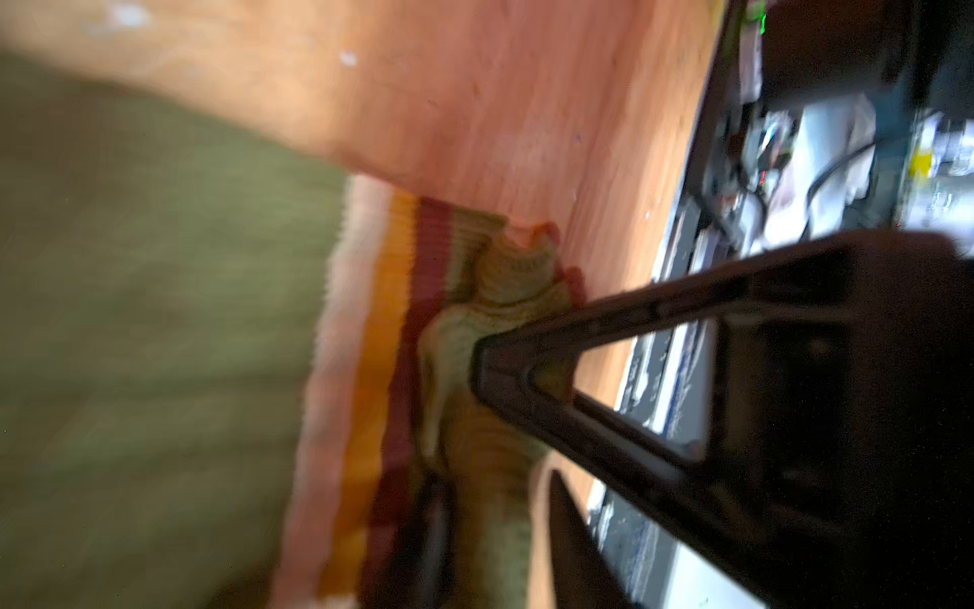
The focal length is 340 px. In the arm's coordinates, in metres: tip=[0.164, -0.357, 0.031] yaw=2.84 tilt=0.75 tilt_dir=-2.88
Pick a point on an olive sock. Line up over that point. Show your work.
Olive sock: pixel (158, 316)
Spot straight below the gripper: (460, 466)
Error right in the image ≈ -0.064 m
Error up in the image ≈ 0.049 m
Image right, in the arm's axes = (cos(yaw), sin(yaw)) = (cos(2.84), sin(2.84)) = (-0.955, 0.297)
Image up, in the arm's axes = (-sin(yaw), cos(yaw)) = (-0.297, -0.955)
Move = error right * image right + error up * image up = -0.064 * (-0.955, 0.297) + 0.049 * (-0.297, -0.955) = (0.047, -0.066) m
Goal = tip + move = (0.164, -0.357) + (0.047, -0.066) = (0.211, -0.423) m
Length of the move = sqrt(0.047^2 + (-0.066)^2) = 0.081 m
Lined up to begin with (within 0.02 m)? 0.081 >= 0.02, so no
